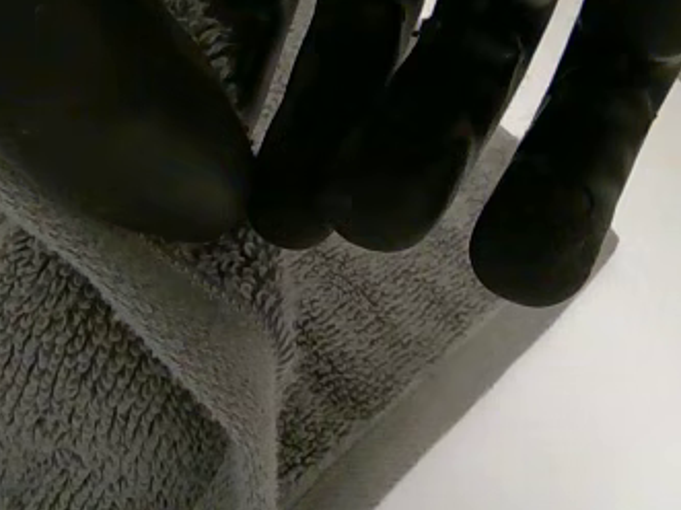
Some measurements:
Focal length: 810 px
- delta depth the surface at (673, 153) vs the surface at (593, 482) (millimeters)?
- Approx. 248 millimetres
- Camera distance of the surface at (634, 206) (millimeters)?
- Approx. 412 millimetres
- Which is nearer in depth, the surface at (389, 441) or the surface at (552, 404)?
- The surface at (389, 441)
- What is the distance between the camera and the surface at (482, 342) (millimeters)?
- Approx. 268 millimetres
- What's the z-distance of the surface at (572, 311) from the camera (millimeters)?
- Approx. 313 millimetres
